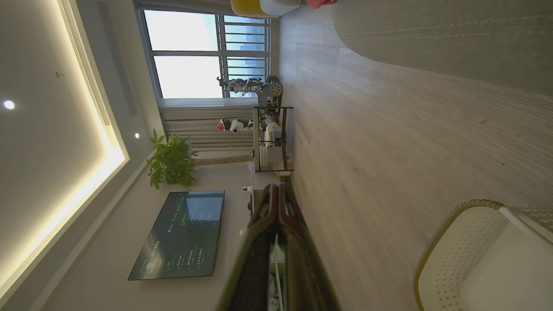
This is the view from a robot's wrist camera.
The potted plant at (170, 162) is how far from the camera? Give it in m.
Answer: 3.38 m
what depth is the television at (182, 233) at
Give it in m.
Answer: 2.50 m
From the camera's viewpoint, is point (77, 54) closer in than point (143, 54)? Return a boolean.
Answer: true
